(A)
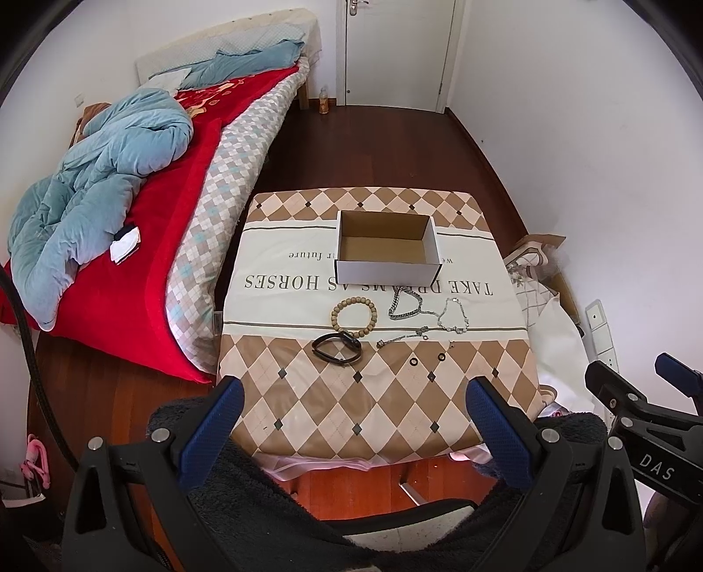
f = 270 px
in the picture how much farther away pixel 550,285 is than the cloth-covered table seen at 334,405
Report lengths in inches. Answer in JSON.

{"estimate_in": 18.7}

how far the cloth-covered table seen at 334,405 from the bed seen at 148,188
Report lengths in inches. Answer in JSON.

{"estimate_in": 31.0}

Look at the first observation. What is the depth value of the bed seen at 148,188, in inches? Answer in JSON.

{"estimate_in": 23.0}

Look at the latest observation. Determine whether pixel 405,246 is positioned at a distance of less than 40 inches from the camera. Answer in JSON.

{"estimate": true}

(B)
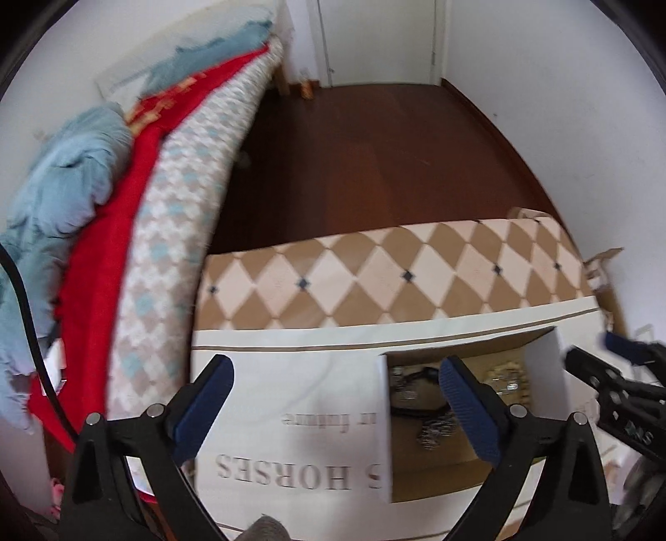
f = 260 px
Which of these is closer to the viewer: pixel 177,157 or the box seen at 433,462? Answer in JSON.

{"estimate": "box seen at 433,462"}

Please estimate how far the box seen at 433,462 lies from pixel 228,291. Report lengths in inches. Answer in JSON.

{"estimate_in": 11.9}

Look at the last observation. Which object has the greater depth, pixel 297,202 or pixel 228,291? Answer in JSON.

{"estimate": "pixel 297,202"}

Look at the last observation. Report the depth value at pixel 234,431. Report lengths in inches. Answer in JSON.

{"estimate_in": 8.9}

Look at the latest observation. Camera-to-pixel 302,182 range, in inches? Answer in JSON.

{"estimate_in": 40.0}

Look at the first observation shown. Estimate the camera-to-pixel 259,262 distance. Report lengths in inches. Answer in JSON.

{"estimate_in": 20.2}

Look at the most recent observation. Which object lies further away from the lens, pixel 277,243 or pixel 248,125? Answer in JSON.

{"estimate": "pixel 277,243"}

